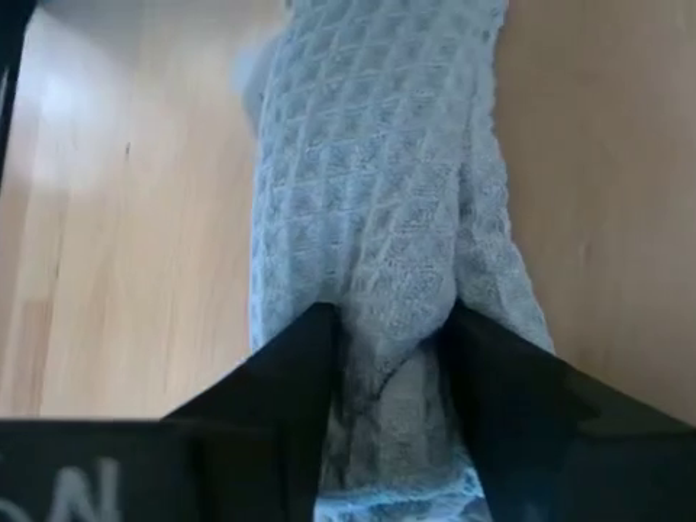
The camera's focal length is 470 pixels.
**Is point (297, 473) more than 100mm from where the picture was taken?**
no

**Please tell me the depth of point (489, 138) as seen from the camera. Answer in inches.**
I'd say 4.6in.

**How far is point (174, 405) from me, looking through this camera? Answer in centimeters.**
The camera is 17.4cm from point (174, 405).

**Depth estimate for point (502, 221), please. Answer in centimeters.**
Roughly 11.1cm from the viewpoint.

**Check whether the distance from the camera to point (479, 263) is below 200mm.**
yes

